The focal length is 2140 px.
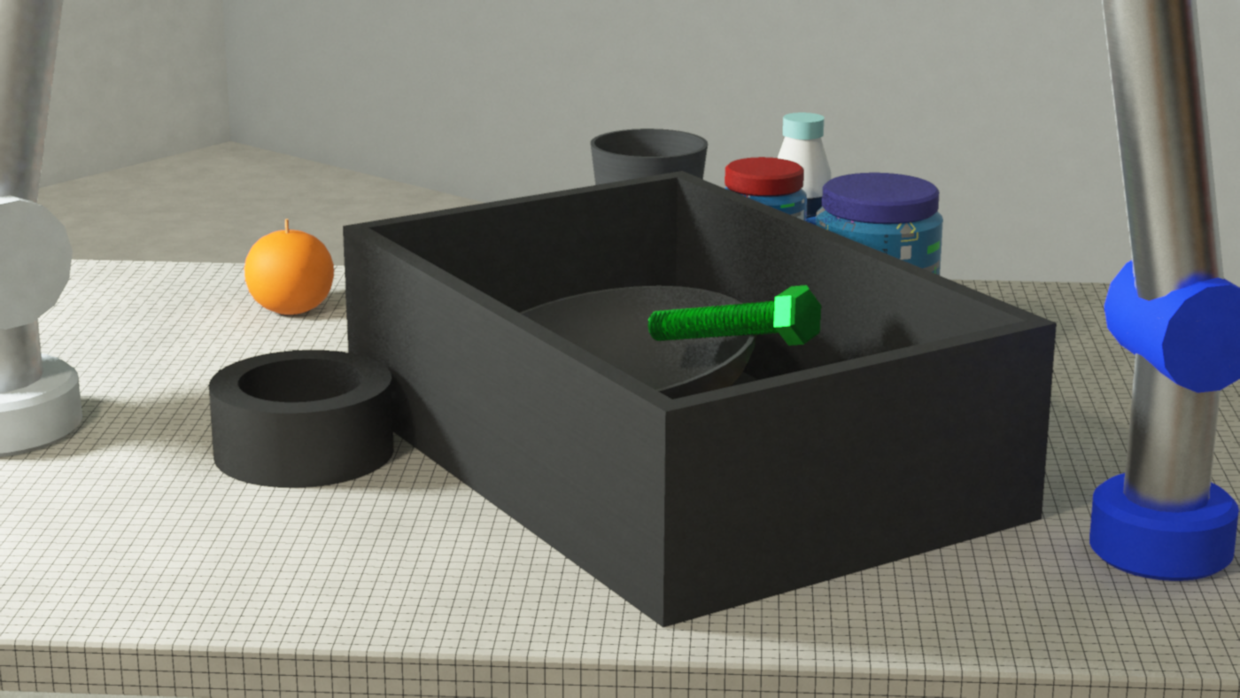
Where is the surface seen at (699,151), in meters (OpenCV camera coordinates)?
(0.059, -0.146, 1.583)

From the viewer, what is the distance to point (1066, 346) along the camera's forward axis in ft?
4.970

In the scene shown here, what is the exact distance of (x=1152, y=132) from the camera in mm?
1085

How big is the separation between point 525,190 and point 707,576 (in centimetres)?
368.2

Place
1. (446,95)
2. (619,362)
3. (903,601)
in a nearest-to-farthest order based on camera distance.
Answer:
1. (903,601)
2. (619,362)
3. (446,95)

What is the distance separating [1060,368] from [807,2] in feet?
9.034

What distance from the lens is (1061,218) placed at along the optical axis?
3906 mm

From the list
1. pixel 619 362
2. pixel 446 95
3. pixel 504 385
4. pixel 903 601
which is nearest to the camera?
pixel 903 601

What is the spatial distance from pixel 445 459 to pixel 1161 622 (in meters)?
0.435

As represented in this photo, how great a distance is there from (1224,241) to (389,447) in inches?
105.81

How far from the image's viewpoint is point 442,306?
126.5cm

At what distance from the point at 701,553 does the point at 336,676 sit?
0.644 ft

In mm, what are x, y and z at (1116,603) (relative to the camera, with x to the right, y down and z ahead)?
(263, 135, 1135)

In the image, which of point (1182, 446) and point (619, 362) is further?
point (619, 362)

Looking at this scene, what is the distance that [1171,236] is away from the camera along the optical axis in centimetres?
110.6

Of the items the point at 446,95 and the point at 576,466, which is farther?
the point at 446,95

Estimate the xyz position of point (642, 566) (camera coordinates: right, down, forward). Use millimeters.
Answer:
(12, 113, 1114)

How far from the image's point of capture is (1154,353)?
1.124 metres

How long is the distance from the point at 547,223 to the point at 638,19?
9.987 ft

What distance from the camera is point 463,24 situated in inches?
186.82

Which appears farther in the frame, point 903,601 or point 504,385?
point 504,385

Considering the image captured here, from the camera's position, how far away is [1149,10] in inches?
41.71

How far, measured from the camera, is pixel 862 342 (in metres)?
1.334
